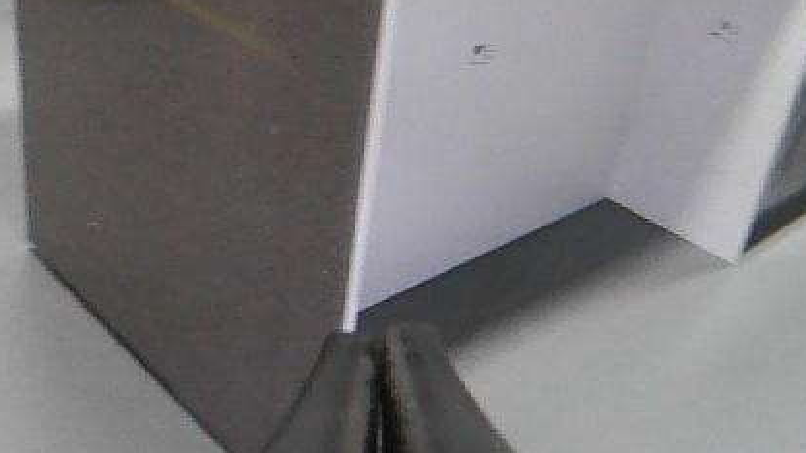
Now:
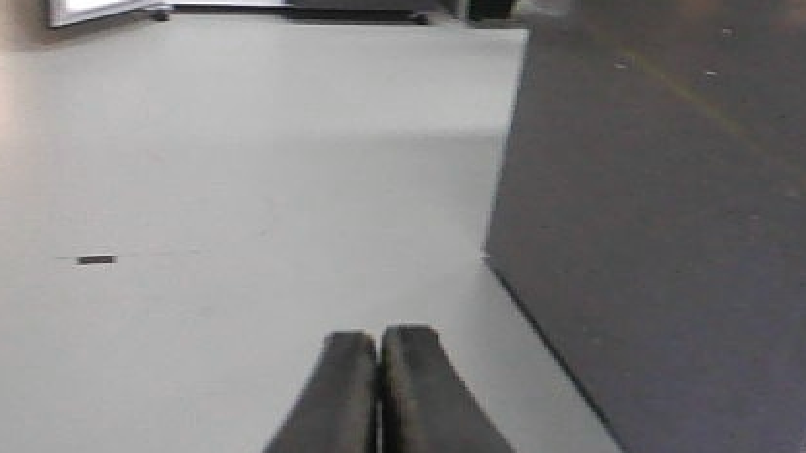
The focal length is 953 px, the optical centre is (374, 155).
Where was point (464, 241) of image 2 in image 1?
[5, 234]
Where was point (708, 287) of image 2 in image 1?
[228, 236]
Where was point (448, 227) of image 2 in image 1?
out of view
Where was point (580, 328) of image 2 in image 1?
[131, 301]
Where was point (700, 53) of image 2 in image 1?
out of view
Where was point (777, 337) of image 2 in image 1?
[292, 272]
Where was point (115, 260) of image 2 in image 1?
out of view
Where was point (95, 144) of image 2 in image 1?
out of view
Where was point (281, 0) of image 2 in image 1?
out of view
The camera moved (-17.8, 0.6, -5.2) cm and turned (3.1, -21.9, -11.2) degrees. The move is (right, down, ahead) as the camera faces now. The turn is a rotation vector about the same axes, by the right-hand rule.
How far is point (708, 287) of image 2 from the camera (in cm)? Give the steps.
Same point in image 1: (228, 236)
Lens distortion: small
Without the rotation = (228, 236) rotated by (-3.1, 21.9, 11.2) degrees = (577, 296)
Shift in x = 577 - 708 = -131 px
Pixels from centre = 577 - 374 = 203 px
Depth = (focal length * move right - pixels from centre * move ahead) / shift = (953 * (-17.8) - 203 * (-5.2)) / (-131) = (-16963.4 - (-1055.6)) / (-131) = -15907.8 / (-131) = 121.4 cm
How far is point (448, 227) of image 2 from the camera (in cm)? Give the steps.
Same point in image 1: out of view, so can't triangulate
Depth: about 191.3 cm
